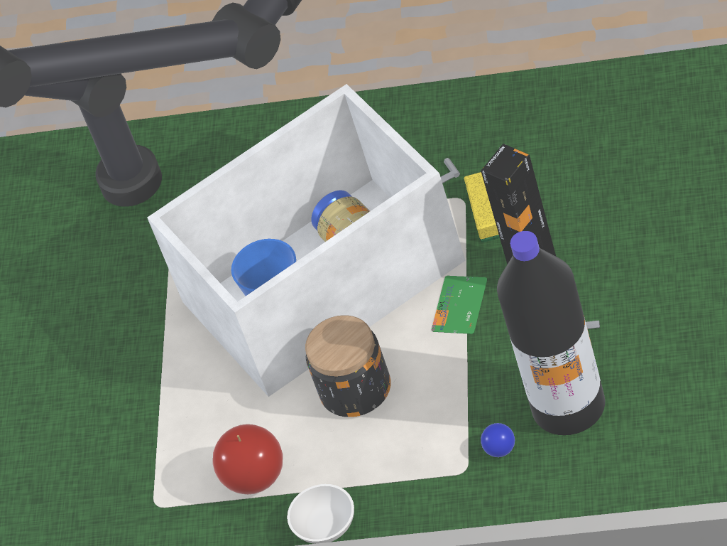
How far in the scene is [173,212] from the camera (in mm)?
3748

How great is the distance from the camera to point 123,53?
3.801 m

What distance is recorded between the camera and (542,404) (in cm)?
358.7

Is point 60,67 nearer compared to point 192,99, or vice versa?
point 60,67

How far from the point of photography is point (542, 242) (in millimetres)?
3714

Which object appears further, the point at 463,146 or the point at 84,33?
the point at 84,33

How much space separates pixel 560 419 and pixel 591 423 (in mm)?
44

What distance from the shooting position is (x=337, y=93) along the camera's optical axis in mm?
3802

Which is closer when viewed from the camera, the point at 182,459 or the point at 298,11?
the point at 182,459

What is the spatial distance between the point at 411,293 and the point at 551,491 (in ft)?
1.153

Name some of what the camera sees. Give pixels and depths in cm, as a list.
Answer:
- box (515,198): 362.2 cm
- bowl (321,513): 362.3 cm

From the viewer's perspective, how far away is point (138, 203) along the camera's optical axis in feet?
13.075

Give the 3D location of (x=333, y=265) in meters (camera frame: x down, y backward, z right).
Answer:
(-0.009, -3.675, -0.036)

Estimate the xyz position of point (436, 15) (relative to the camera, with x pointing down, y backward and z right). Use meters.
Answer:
(-0.447, -5.386, 0.127)

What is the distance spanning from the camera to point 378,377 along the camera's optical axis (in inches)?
144.51

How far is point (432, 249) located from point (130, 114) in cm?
172.0

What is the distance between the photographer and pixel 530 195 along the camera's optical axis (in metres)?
3.649

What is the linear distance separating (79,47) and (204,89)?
1.625 metres
